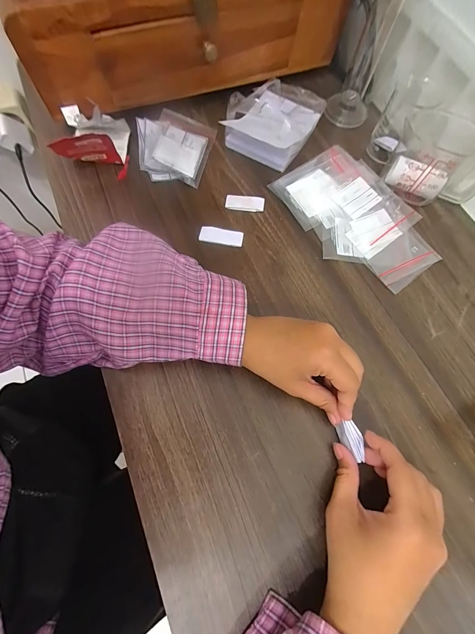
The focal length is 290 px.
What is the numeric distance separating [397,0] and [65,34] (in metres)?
0.34

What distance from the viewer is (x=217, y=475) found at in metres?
0.24

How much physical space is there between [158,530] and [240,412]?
0.11m

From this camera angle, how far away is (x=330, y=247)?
32.3 cm

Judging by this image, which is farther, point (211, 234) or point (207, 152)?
point (207, 152)

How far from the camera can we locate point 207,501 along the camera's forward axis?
229 mm

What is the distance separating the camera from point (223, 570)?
21.3cm

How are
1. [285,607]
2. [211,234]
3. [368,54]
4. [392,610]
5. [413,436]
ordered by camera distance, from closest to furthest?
[392,610] → [285,607] → [413,436] → [211,234] → [368,54]

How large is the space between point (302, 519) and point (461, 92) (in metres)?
0.44

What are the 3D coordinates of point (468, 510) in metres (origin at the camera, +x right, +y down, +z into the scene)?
(0.186, 0.156, 0.233)

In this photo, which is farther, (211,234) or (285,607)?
(211,234)

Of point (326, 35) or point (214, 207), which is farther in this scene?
point (326, 35)

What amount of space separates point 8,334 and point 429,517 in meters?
0.32

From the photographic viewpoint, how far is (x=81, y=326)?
23.2 centimetres

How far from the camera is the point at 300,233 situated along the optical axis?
0.33 metres

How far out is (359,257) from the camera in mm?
321

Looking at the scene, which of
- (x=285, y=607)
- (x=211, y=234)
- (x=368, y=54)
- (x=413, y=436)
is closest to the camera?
(x=285, y=607)

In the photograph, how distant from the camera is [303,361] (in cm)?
21.2

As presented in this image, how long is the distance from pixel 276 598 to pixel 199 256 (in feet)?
0.97

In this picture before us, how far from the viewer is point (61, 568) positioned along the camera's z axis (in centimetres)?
28.2

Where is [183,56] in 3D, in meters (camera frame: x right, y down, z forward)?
(-0.061, -0.294, 0.326)

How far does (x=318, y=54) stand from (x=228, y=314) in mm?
406

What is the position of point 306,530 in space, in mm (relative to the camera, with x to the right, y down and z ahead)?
(53, 165, 223)
